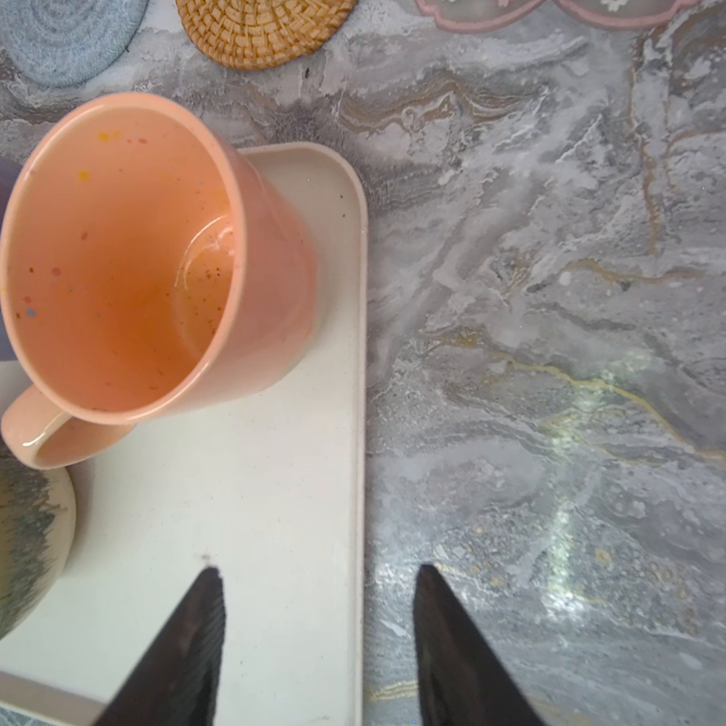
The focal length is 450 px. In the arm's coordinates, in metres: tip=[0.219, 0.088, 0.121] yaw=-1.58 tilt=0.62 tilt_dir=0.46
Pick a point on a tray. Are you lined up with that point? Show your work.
Tray: pixel (233, 485)
Spot straight below the gripper: (387, 475)
Gap right in the image: about -0.075 m
Gap up in the image: about -0.009 m
Image right, in the arm's axes = (cos(yaw), sin(yaw)) = (cos(-1.58), sin(-1.58)) = (-0.009, -1.000)
Image up, in the arm's axes = (-sin(yaw), cos(yaw)) = (1.000, -0.009)
Move = gap right * image right + gap up * image up = -0.075 * (-0.009, -1.000) + (-0.009) * (1.000, -0.009) = (-0.008, 0.075) m
New position = tip + move = (0.219, 0.088) + (-0.008, 0.075) = (0.211, 0.163) m
Distance to move = sqrt((-0.008)^2 + 0.075^2) = 0.075 m
Lined up (within 0.02 m)? 0.075 >= 0.02, so no
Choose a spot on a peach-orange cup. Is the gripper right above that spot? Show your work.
Peach-orange cup: pixel (157, 255)
Spot straight below the gripper: (387, 475)
Gap right in the image: about -0.099 m
Gap up in the image: about 0.092 m
Image right, in the arm's axes = (cos(yaw), sin(yaw)) = (cos(-1.58), sin(-1.58)) = (-0.009, -1.000)
Image up, in the arm's axes = (-sin(yaw), cos(yaw)) = (1.000, -0.009)
Move = gap right * image right + gap up * image up = -0.099 * (-0.009, -1.000) + 0.092 * (1.000, -0.009) = (0.093, 0.098) m
New position = tip + move = (0.219, 0.088) + (0.093, 0.098) = (0.312, 0.186) m
Distance to move = sqrt(0.093^2 + 0.098^2) = 0.135 m
Lined up (within 0.02 m)? 0.135 >= 0.02, so no
